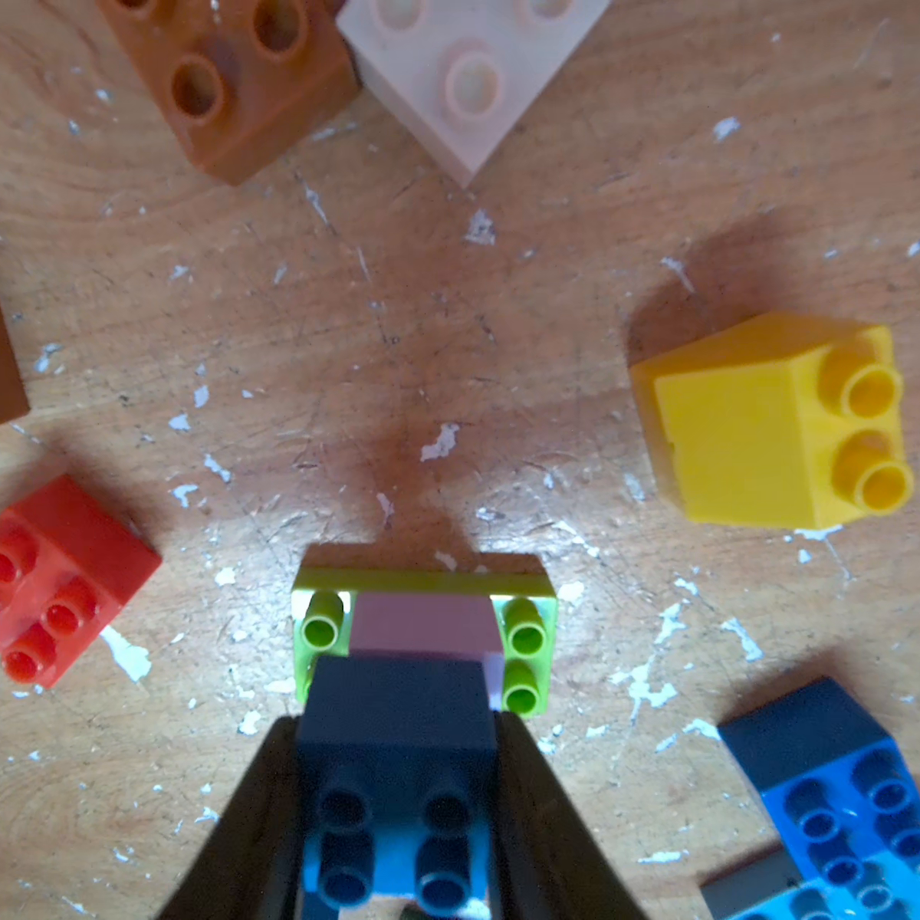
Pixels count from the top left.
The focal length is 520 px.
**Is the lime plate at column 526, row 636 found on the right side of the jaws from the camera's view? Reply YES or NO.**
YES

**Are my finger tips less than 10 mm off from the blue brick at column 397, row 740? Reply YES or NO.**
NO

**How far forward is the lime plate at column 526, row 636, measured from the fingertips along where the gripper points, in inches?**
1.1

